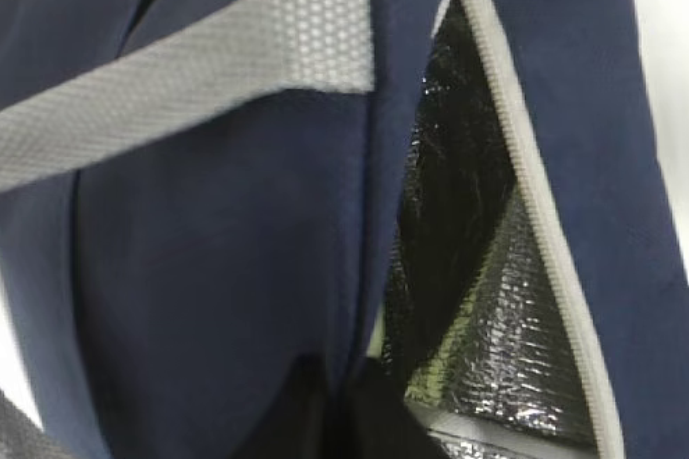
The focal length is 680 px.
**How far does the hand need to go straight ahead to be even with the navy fabric near [216, 283]?**
Around 20 mm to go.

**How much up-down offset separates the navy fabric near [216, 283] from the TCP's approach line in the tool frame?**
Should be 19 mm up.

**what's the side-to-side gap from the fingers to the navy fabric near [216, 283]**
24 mm left, roughly.

